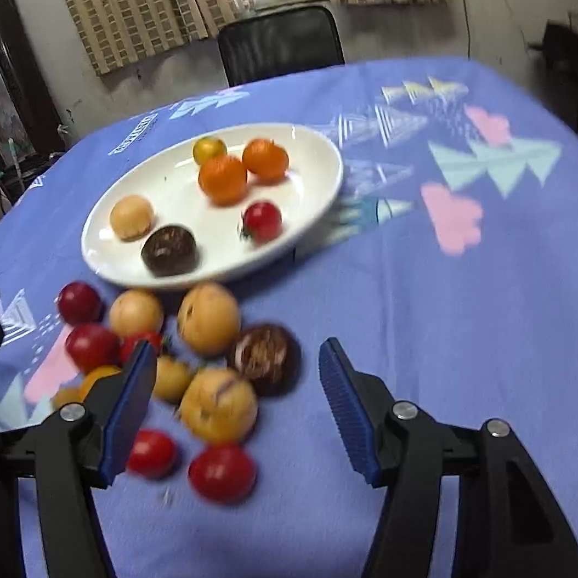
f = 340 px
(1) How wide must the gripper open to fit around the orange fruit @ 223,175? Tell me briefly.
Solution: Around 45 mm across.
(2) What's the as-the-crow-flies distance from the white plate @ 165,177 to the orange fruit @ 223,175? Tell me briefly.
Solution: The distance is about 124 mm.
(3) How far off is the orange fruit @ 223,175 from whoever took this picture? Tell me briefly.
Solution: It's roughly 297 mm from the lens.
